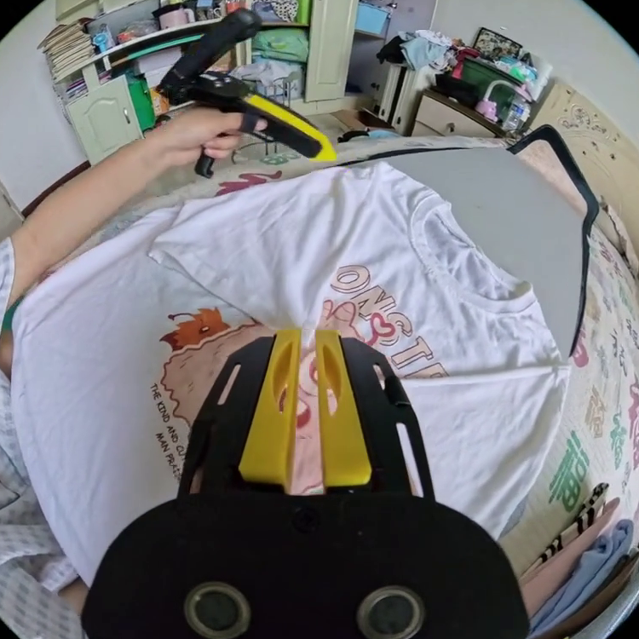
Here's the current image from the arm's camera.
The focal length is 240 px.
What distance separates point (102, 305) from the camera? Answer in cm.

20.8 cm

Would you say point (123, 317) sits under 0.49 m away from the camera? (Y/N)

Y

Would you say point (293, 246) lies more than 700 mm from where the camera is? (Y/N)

N

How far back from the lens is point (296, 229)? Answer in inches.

11.3 in

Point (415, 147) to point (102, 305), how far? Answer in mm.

757 mm

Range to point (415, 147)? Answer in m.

0.539 m

